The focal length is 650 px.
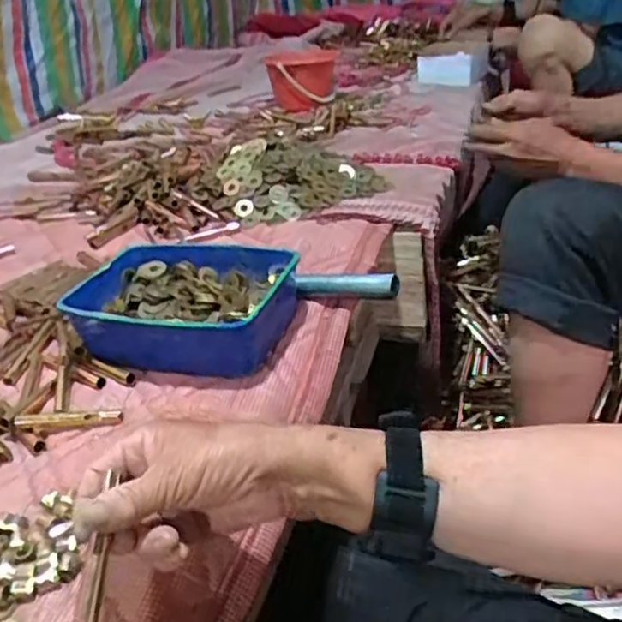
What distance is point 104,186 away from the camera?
100.8cm

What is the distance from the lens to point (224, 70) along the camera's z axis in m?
1.780

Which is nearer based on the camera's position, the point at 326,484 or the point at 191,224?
the point at 326,484

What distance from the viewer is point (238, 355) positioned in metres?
0.549

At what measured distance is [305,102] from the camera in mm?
1375

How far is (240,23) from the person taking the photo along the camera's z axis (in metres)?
2.364

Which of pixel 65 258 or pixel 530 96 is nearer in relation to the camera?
pixel 65 258

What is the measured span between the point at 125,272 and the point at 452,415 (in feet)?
2.098

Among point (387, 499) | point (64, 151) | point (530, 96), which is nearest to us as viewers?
point (387, 499)

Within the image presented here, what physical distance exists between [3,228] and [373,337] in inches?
22.14

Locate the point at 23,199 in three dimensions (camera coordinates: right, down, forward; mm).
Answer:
(-462, -180, 1044)

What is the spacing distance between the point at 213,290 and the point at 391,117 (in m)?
0.809

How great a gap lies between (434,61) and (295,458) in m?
1.476

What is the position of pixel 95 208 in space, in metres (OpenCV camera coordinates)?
(-0.323, -0.154, 0.976)

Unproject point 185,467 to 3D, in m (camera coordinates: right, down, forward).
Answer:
(-0.071, 0.089, 0.370)

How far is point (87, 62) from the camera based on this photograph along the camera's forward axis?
64.94 inches

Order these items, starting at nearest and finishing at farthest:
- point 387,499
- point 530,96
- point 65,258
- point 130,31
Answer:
point 387,499, point 65,258, point 530,96, point 130,31

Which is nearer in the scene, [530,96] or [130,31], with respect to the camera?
[530,96]

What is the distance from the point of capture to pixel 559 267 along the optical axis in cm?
77.8

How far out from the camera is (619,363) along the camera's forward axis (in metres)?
1.023

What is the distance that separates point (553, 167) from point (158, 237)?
0.618 metres

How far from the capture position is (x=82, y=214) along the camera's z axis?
97.3 cm

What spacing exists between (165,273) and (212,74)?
4.073 ft
